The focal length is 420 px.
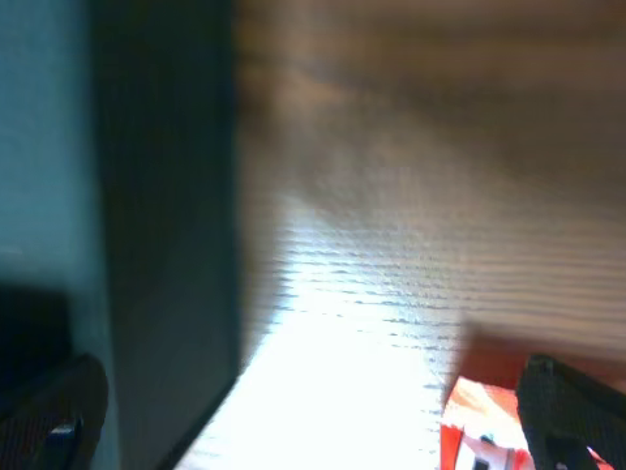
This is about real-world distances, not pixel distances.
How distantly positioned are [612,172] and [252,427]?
0.557 ft

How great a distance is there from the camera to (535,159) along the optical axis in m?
0.143

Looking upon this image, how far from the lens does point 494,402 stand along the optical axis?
0.143 metres

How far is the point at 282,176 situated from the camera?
0.163 meters

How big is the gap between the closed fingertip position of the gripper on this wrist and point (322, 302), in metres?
0.074

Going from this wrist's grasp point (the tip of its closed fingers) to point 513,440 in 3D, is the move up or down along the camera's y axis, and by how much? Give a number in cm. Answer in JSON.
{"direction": "down", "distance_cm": 3.6}

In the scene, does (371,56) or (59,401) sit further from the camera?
(371,56)

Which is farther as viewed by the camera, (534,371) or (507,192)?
(507,192)

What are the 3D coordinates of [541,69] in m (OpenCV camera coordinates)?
(0.075, -0.054, 0.138)

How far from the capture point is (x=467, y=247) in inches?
6.02

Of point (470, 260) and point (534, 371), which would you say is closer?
point (534, 371)

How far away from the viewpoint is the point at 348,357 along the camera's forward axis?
170 millimetres

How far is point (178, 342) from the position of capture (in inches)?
5.48

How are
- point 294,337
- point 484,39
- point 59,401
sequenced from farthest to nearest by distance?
1. point 294,337
2. point 484,39
3. point 59,401

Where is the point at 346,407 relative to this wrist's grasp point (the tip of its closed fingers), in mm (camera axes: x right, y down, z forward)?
(14, 37, 79)

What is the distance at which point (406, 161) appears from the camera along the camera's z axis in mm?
152

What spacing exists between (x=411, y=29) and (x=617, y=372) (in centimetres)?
14.1

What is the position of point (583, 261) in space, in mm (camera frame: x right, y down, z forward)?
(94, 9, 146)

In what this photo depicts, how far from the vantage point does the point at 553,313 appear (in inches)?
5.94

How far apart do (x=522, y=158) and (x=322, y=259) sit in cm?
7.9

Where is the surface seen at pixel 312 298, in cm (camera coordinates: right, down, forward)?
(0.0, 2.5, 16.9)

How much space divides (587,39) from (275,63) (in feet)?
0.340

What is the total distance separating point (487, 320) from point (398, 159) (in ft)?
0.221

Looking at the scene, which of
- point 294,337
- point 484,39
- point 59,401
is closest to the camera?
point 59,401

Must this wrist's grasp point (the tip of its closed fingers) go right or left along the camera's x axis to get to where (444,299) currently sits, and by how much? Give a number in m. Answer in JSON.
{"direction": "right", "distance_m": 0.050}

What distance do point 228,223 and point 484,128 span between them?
10.1 centimetres

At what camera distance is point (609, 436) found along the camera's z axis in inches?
2.69
